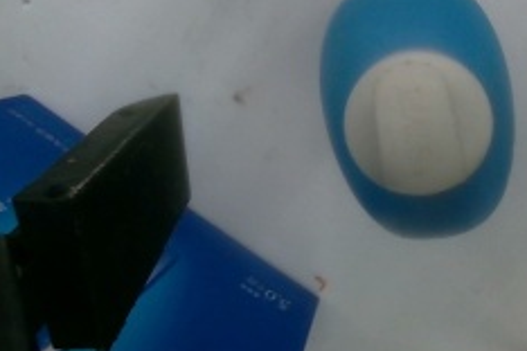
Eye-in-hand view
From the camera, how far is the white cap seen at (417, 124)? 101 millimeters
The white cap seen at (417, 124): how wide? 33 millimeters
